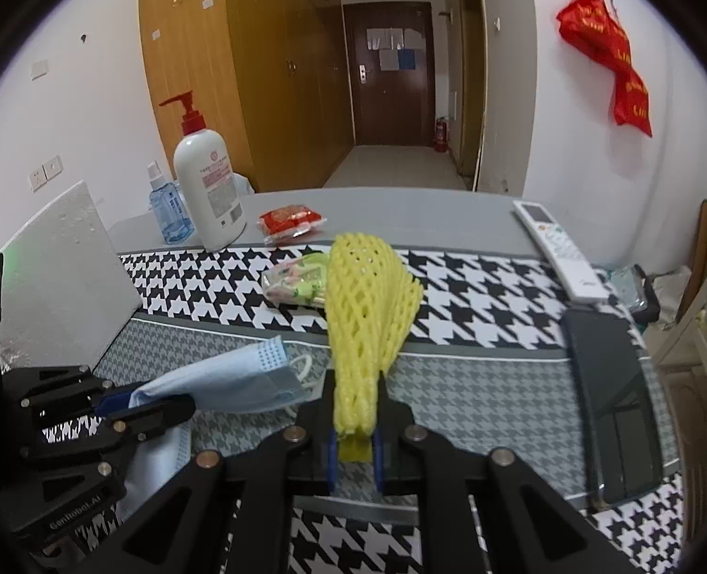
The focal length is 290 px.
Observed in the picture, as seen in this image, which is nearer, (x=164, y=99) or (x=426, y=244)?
(x=426, y=244)

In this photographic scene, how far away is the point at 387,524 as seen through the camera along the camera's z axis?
0.110 meters

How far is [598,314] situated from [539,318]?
65 mm

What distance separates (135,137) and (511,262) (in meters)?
1.707

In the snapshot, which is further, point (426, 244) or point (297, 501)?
point (426, 244)

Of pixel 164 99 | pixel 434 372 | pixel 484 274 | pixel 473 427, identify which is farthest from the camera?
pixel 164 99

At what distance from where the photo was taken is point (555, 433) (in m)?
0.132

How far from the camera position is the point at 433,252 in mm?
282

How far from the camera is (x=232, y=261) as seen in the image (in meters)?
0.304

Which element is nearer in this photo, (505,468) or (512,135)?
(505,468)

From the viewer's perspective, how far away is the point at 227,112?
111.0 cm

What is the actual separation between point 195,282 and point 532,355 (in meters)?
0.330

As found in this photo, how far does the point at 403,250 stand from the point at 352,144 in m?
3.576

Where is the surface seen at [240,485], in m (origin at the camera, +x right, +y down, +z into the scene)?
(-0.031, 0.054, 0.060)

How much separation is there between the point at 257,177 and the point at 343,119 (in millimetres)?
2054

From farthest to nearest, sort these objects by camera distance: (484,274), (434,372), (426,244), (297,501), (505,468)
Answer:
(426,244)
(484,274)
(434,372)
(297,501)
(505,468)

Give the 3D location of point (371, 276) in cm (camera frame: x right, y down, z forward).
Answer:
(0.8, -0.5, 13.0)

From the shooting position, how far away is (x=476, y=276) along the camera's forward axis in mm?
249

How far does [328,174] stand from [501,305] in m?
2.570

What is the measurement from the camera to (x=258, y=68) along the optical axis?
1.135m

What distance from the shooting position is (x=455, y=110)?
2.415 metres

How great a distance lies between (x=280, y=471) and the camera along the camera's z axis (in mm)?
60

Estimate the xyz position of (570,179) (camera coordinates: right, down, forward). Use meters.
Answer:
(0.938, -0.487, 0.911)
